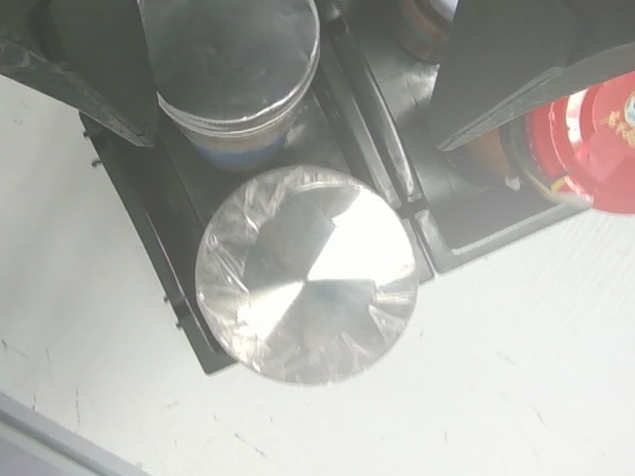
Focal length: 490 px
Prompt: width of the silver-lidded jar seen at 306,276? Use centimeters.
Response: Approximately 6.8 cm.

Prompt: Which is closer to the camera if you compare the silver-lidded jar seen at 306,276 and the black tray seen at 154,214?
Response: The silver-lidded jar.

